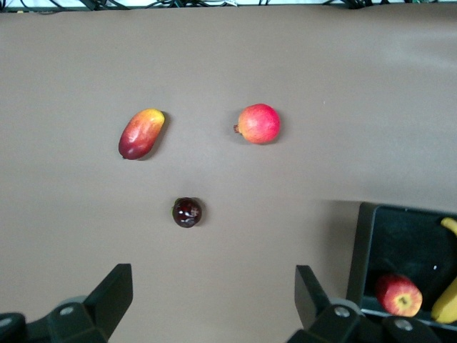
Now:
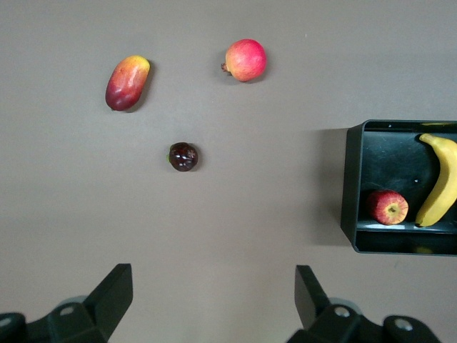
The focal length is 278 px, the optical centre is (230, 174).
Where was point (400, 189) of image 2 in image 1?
[415, 274]
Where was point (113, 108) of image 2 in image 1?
[125, 157]
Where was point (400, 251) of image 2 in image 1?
out of view
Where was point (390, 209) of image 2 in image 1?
[400, 300]
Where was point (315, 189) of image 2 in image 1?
[321, 262]
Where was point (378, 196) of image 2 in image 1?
[387, 282]
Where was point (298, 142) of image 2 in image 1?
[306, 210]
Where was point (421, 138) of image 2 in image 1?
[443, 222]
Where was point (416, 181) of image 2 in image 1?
[435, 268]
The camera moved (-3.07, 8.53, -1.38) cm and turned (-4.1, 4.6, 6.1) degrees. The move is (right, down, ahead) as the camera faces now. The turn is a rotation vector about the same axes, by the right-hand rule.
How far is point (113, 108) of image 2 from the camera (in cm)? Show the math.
In image 1: (125, 157)
Lens distortion: small
Corrected for the turn = (125, 157) rotated by (4.1, -4.6, -6.1) degrees = (96, 149)
Shift in y = 149 - 108 = 41 px
Pixels from centre = 149 - 174 = -25 px
Depth = (focal length * move down - pixels from centre * move ahead) / shift = (278 * 8.53 - (-25) * (-1.38)) / 41 = (2371.34 - 34.5) / 41 = 2336.84 / 41 = 57.0 cm
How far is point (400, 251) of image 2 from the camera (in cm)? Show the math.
In image 1: out of view, so can't triangulate
Estimated depth ≈ 50.1 cm
